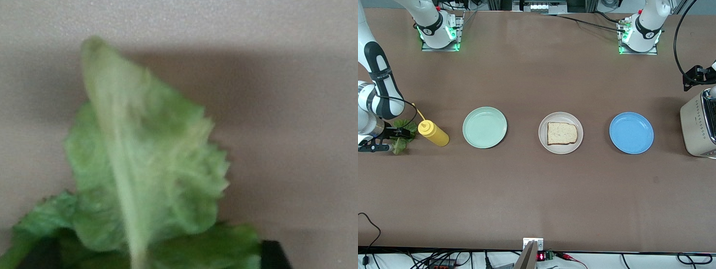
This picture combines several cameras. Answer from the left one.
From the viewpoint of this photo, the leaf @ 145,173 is 121 millimetres away.
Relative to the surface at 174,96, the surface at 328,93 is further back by 26 millimetres.
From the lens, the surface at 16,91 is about 142 millimetres away.
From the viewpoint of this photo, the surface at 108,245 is 140 millimetres away.
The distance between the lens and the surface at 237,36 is 136 millimetres.
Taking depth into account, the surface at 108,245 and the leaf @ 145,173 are 37 millimetres apart.
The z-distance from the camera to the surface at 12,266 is 152 millimetres.
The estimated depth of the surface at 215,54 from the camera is 138 millimetres.
